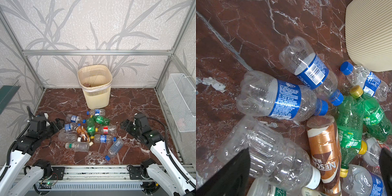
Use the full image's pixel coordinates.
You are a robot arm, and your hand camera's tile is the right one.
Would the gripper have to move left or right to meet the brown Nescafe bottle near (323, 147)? Right.
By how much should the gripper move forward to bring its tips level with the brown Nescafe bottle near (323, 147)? 10.4 cm.
